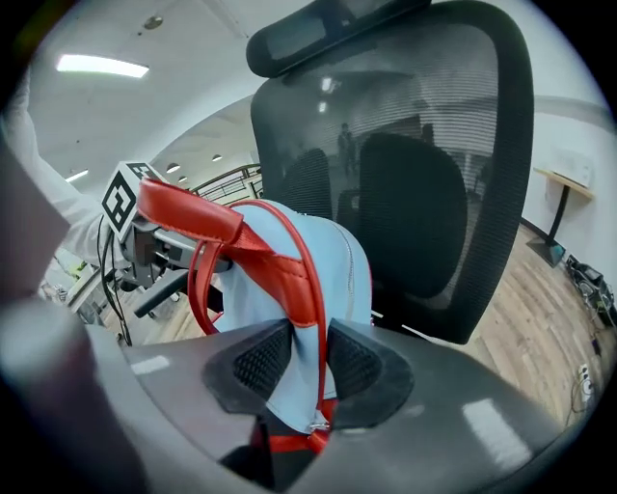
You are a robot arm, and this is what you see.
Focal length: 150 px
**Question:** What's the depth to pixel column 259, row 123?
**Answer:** About 11 in

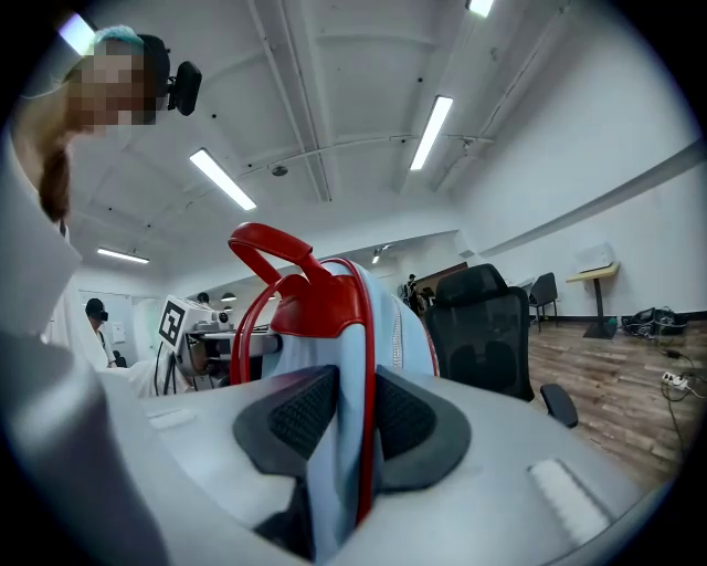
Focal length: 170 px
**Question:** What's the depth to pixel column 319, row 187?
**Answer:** About 118 in

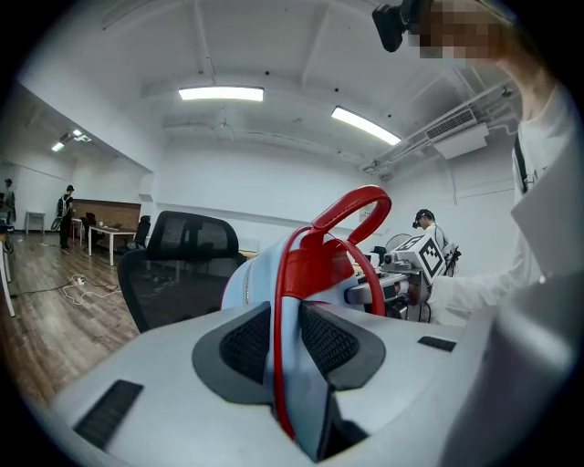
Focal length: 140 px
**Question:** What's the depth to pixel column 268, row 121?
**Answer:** About 90 in

